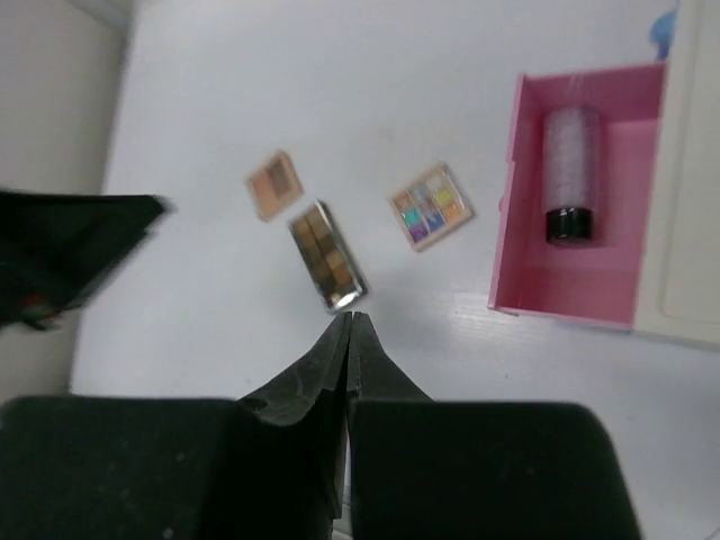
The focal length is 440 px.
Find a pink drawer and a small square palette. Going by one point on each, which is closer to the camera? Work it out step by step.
Pink drawer: pixel (578, 284), depth ~ 30.5 cm
Small square palette: pixel (431, 208), depth ~ 45.7 cm
Depths: 30.5 < 45.7
Answer: pink drawer
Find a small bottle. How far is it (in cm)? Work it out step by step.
Pixel: (570, 152)
Edges: (565, 245), (573, 107)
Size in the image = sqrt((573 - 565)**2 + (245 - 107)**2) = 138 px
Actual size ~ 9.4 cm
Depth = focal length * actual size / size in the image = 440 * 9.4 / 138 = 30.0 cm
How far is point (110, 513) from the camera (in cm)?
2.9
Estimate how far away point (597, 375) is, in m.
0.364
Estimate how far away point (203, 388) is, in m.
0.577
